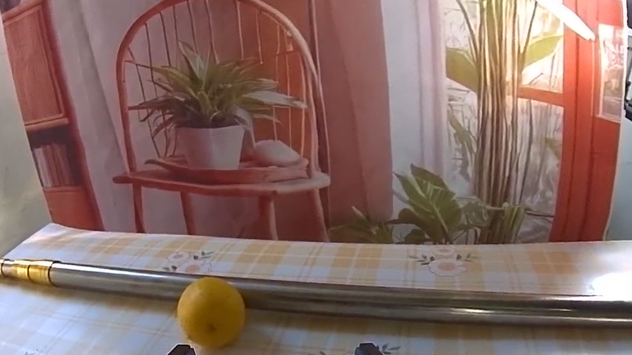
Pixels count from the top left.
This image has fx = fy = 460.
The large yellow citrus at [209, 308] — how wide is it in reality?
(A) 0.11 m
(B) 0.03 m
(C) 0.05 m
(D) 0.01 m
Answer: (C)
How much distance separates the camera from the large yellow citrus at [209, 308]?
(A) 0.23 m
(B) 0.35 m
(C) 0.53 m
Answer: (B)
